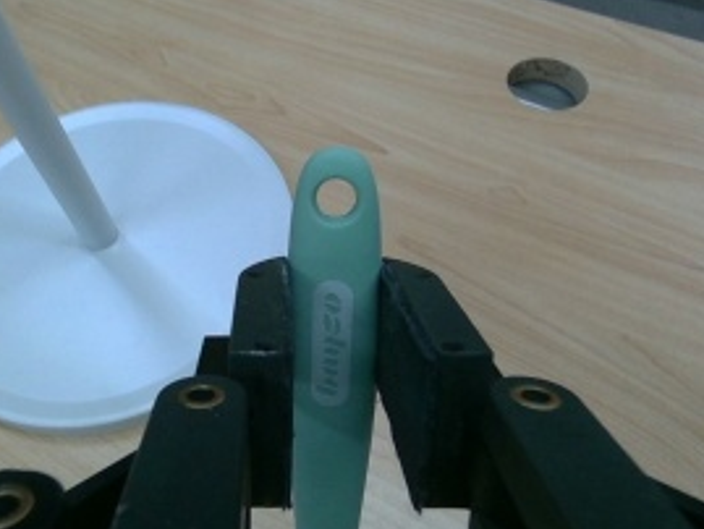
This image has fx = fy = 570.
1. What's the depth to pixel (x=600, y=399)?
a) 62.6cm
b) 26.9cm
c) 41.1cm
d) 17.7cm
b
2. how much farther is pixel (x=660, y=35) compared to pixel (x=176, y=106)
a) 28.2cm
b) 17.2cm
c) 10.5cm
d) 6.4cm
d
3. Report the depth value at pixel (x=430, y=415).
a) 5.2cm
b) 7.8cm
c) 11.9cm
b
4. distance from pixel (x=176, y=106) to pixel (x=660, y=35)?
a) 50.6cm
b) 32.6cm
b
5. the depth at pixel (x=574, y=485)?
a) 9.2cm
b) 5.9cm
b
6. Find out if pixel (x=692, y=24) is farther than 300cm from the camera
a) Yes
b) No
b
